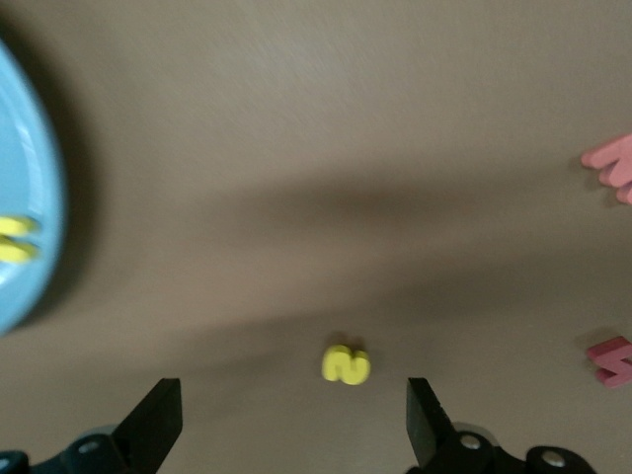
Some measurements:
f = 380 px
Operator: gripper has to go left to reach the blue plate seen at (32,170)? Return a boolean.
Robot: True
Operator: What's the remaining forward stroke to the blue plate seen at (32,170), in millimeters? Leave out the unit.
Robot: 28
